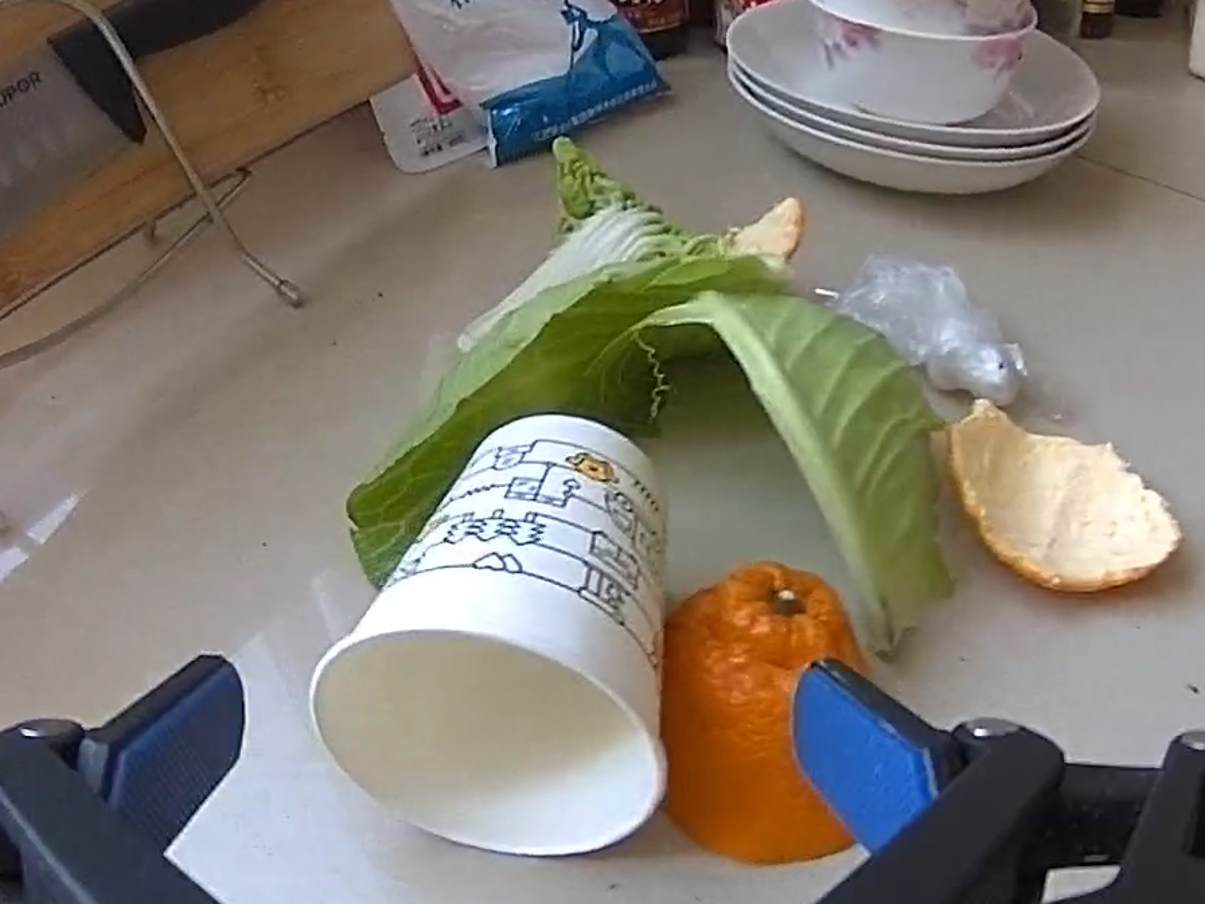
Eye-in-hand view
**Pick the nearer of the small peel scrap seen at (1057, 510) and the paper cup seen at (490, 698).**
The paper cup

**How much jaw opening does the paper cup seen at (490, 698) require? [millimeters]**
~61 millimeters

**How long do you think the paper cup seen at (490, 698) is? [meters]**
~0.094 meters

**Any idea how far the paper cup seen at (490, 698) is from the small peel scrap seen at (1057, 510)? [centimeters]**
~18.0 centimeters

